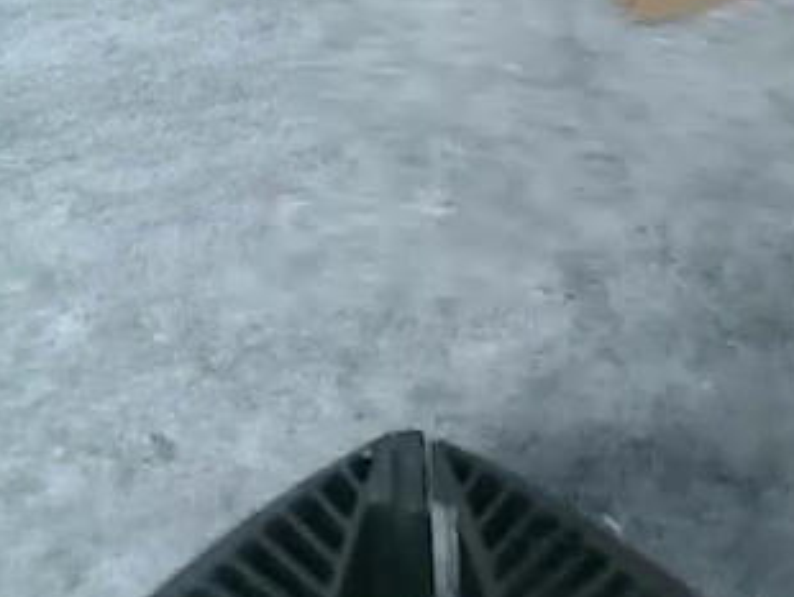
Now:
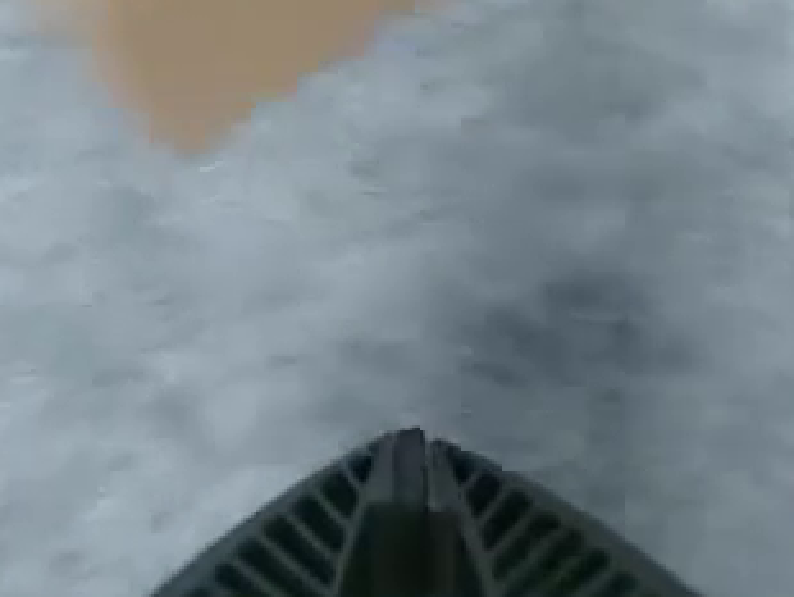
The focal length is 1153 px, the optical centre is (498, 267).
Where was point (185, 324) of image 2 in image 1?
[607, 186]
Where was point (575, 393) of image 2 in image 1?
out of view
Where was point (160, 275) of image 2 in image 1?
[590, 131]
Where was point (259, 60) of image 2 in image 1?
out of view
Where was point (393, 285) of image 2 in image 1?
out of view
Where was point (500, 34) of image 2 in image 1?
out of view
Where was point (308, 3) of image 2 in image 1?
out of view
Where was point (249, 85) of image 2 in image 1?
out of view
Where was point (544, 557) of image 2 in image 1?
on the gripper
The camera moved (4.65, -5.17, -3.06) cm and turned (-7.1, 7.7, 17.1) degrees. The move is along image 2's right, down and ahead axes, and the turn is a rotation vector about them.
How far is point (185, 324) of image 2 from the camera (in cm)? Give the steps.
Same point in image 1: (607, 186)
Lens distortion: small
Corrected for the turn = (607, 186) rotated by (7.1, -7.7, -17.1) degrees = (404, 37)
Disparity in y = 37 - 324 = -287 px
Pixels from centre = 37 - 267 = -230 px
Depth = (focal length × move down - pixels from centre × move ahead) / disparity = (1153 × (-5.17) - (-230) × (-3.06)) / (-287) = (-5961.01 - 703.8) / (-287) = -6664.81 / (-287) = 23.2 cm
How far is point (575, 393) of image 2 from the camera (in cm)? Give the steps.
Same point in image 1: out of view, so can't triangulate
Depth ≈ 22.9 cm
